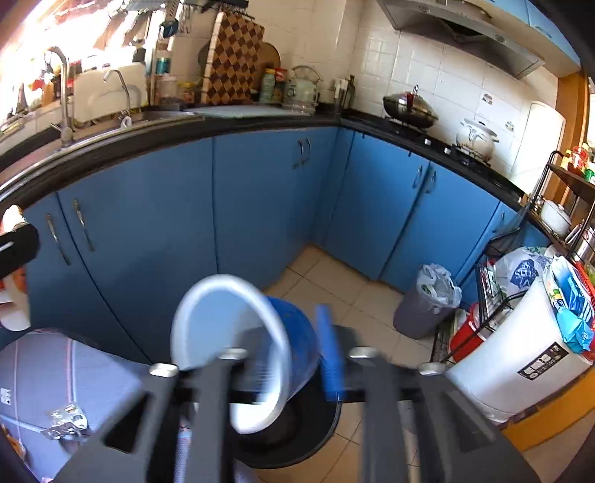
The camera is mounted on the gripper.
the surface at [314, 159] vs the surface at [283, 76] nearer ... the surface at [314, 159]
the bag near [438, 285] vs the surface at [237, 211] nearer ... the surface at [237, 211]
the surface at [341, 143] vs the surface at [330, 225] nearer ... the surface at [341, 143]
